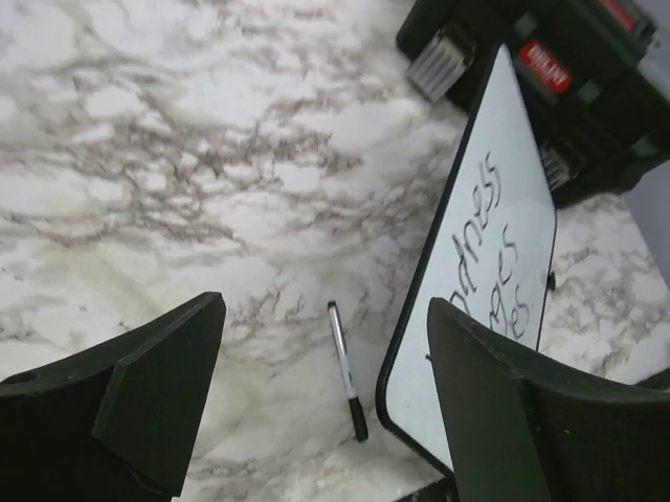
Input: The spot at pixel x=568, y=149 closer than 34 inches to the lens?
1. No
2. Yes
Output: 2.
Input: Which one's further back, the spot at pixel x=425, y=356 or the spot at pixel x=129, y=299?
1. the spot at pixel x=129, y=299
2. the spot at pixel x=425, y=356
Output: 1.
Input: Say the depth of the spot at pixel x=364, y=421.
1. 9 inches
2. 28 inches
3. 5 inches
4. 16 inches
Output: 4.
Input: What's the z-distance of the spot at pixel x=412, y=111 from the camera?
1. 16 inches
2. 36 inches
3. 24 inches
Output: 3.
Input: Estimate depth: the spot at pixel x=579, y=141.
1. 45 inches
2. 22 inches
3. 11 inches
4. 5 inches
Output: 2.
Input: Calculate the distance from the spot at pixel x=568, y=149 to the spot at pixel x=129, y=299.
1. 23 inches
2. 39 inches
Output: 1.
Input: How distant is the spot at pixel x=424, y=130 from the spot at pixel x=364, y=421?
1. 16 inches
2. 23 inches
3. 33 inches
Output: 1.
